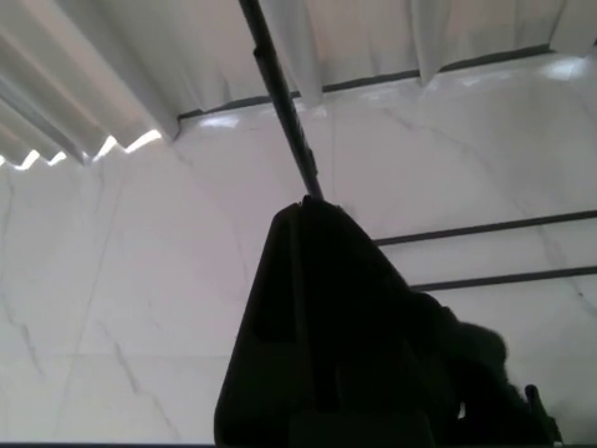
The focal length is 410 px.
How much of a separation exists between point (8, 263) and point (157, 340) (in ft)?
2.558

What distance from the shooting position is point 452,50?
132.8 centimetres

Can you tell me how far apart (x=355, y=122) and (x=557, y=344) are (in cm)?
85.0

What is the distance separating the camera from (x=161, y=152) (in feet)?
5.026

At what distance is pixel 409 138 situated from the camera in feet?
4.235

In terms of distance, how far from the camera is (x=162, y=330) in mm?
1171

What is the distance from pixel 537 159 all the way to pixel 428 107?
36.0cm

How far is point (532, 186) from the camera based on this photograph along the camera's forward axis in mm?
1124

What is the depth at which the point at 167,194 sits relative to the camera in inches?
55.91

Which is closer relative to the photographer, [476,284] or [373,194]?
[476,284]

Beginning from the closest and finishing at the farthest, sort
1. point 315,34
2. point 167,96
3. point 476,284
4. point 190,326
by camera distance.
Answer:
1. point 476,284
2. point 190,326
3. point 315,34
4. point 167,96

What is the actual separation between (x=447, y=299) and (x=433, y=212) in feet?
0.834

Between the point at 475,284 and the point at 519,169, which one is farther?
the point at 519,169

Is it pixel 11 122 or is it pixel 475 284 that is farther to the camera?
pixel 11 122

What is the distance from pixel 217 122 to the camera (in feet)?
5.028

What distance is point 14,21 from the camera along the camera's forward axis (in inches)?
44.32

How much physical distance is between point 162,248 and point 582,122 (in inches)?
51.79

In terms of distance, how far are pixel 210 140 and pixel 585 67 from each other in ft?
4.021

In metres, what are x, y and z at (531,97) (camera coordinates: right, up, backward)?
(0.705, 0.383, -1.260)

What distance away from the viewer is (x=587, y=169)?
111.1 cm

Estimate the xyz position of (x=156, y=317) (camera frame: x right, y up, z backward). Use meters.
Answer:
(-0.435, -0.288, -1.196)

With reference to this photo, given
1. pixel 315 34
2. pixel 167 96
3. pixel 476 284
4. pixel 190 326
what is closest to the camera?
pixel 476 284

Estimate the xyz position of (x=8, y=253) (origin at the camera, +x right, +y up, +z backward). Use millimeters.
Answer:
(-1133, -114, -1475)
